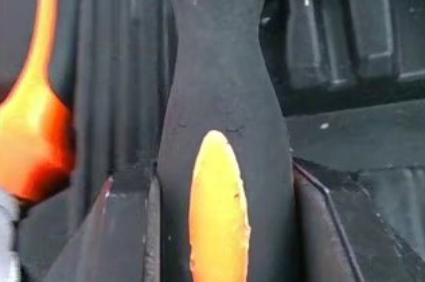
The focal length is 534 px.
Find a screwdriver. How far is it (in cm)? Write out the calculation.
Position in the image: (222, 203)
Edge pixels: (162, 136), (287, 133)
Apparent size = √((287 − 162)² + (136 − 133)²) = 125 px
Real size ≈ 2.0 cm
Depth = focal length × real size / apparent size = 534 × 2.0 / 125 = 8.5 cm
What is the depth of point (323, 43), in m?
0.124
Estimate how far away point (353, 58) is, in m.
0.121
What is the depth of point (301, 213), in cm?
8.0
